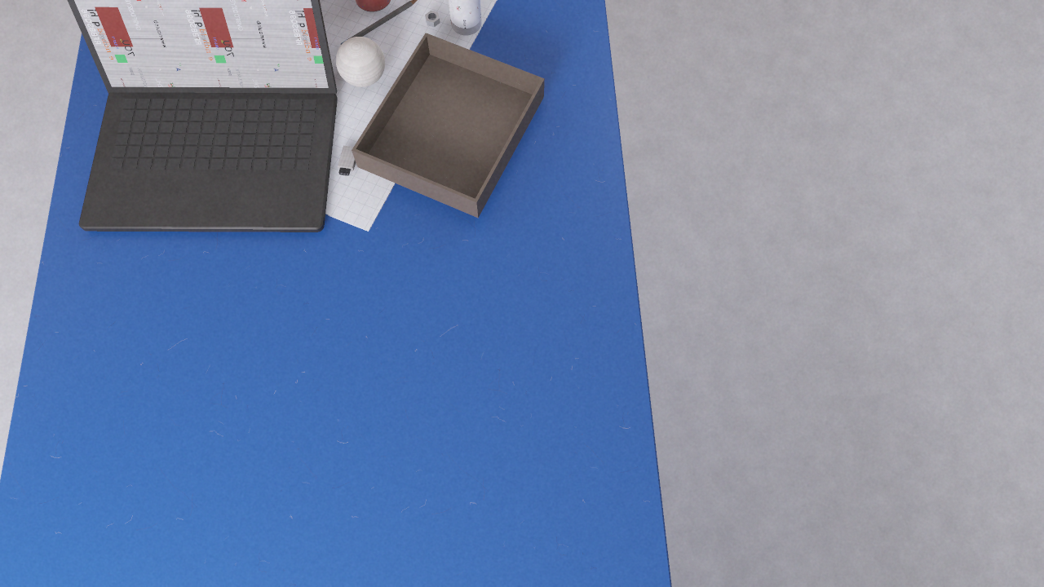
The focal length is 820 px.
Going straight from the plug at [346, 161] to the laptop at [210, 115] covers 20.2 centimeters.
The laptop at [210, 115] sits 111.2 centimeters from the camera.
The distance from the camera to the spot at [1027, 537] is 177.5 centimeters.
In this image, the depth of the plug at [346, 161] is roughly 109.2 centimeters.
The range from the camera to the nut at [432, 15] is 118.7 centimeters.
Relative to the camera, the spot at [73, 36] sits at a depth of 226.6 centimeters.
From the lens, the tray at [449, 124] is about 112.0 centimeters away.
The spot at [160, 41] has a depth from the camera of 106.8 centimeters.
